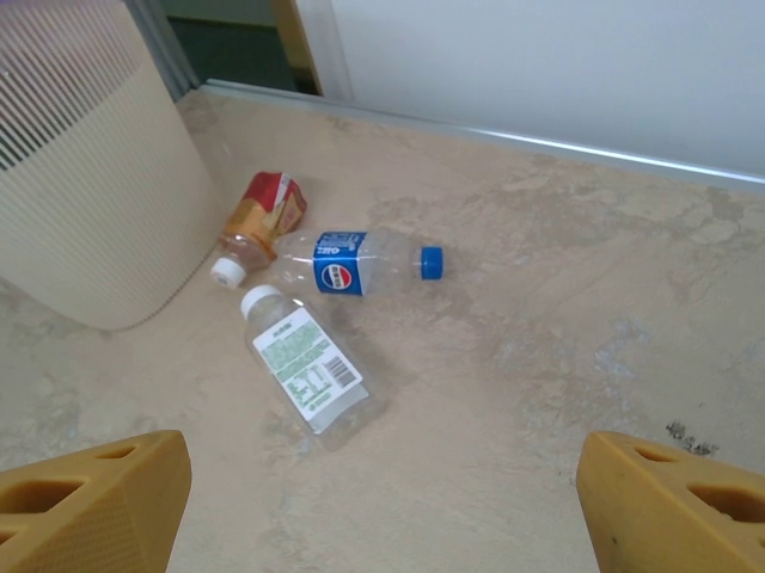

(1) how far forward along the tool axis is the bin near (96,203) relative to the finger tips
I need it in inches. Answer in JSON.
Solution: {"estimate_in": 12.0}
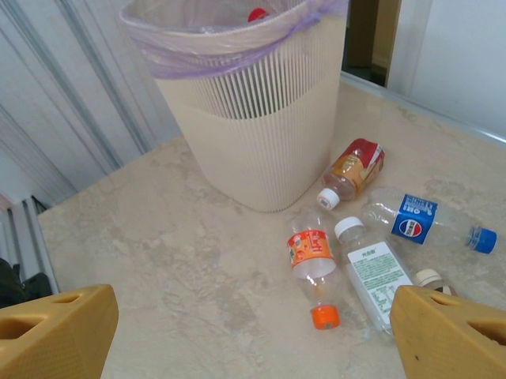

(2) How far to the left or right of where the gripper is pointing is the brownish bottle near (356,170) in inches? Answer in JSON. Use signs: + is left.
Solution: {"left_in": -6.1}
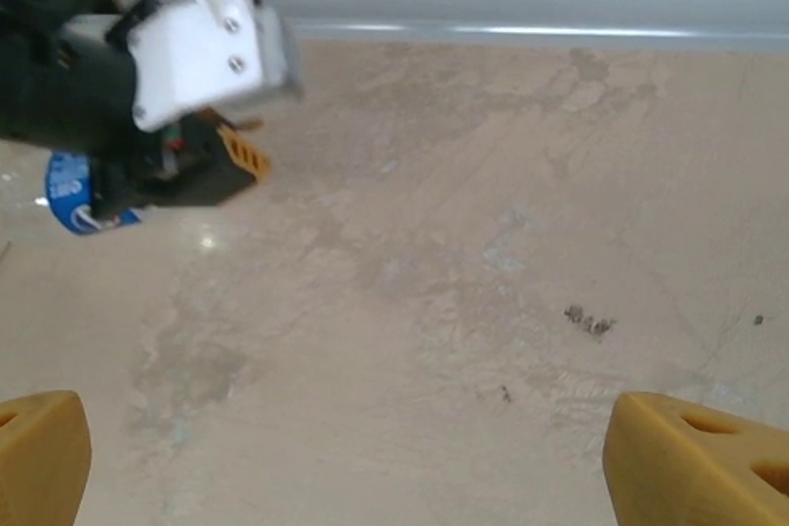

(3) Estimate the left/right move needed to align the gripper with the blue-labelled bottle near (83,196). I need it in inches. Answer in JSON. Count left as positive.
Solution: {"left_in": 5.3}
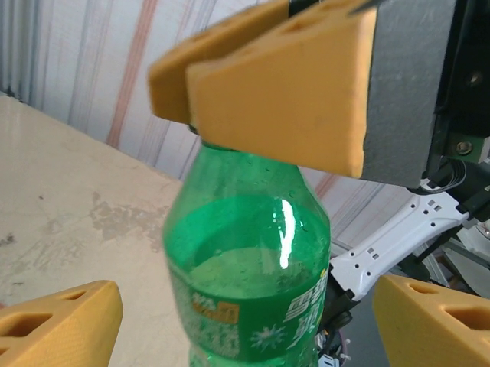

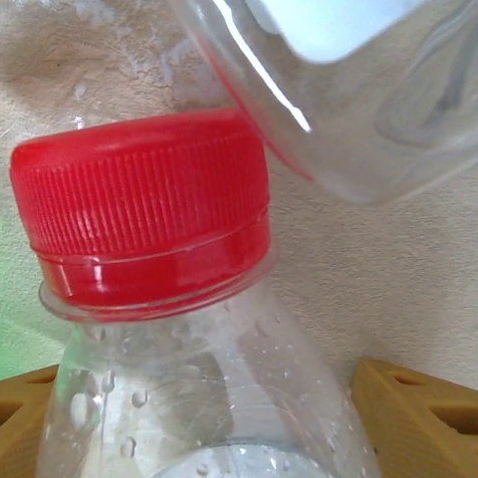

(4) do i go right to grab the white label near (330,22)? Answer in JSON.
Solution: {"estimate": true}
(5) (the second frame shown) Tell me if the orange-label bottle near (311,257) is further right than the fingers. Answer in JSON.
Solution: {"estimate": true}
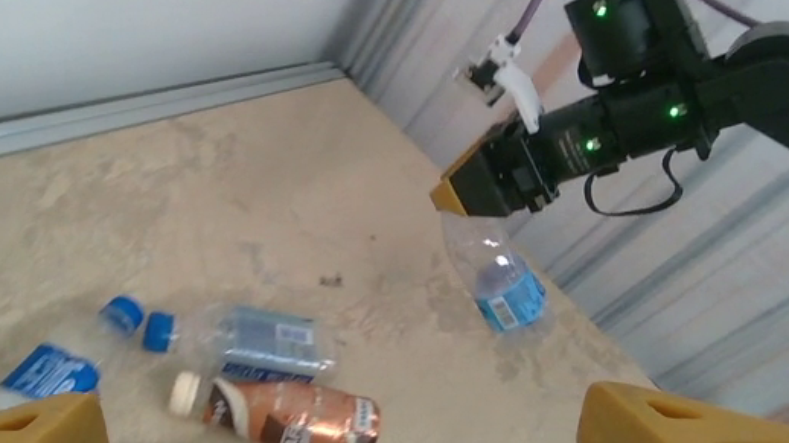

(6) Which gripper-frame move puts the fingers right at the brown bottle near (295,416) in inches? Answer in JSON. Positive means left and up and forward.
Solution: {"left_in": 1.2, "up_in": -11.0, "forward_in": 10.4}
